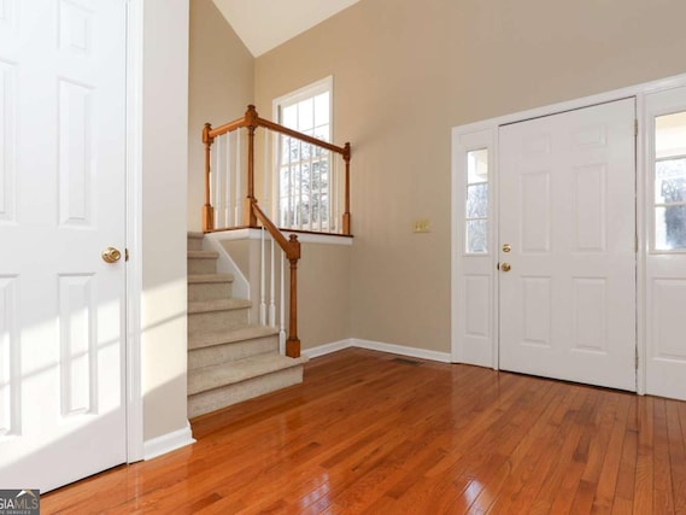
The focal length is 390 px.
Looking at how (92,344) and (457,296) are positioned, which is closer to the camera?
(92,344)

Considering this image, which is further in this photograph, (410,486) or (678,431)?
(678,431)

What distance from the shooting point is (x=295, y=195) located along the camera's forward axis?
4551 millimetres

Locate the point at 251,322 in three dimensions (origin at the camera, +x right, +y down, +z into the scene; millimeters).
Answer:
(-743, 529, 3154)

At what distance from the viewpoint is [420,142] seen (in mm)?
3675

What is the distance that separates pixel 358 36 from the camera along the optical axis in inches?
164

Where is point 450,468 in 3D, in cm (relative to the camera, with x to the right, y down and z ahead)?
(47, 93, 170)

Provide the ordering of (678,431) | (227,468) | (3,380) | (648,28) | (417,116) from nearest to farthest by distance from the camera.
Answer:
(3,380) → (227,468) → (678,431) → (648,28) → (417,116)

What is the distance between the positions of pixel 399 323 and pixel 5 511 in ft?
9.85

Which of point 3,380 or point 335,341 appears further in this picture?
point 335,341

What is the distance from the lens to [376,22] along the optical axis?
158 inches

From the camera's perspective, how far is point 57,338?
153cm

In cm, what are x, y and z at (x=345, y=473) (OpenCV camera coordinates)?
(1, 93, 167)

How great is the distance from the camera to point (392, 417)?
7.39ft

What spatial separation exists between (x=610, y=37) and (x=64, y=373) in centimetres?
382

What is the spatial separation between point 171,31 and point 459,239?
102 inches

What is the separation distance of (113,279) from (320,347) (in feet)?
7.83

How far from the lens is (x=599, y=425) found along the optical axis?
2.14 m

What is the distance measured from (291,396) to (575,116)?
291cm

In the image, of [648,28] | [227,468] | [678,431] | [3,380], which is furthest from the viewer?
[648,28]

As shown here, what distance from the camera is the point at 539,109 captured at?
302 cm

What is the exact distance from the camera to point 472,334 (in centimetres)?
337

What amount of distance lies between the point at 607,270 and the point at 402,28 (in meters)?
2.90
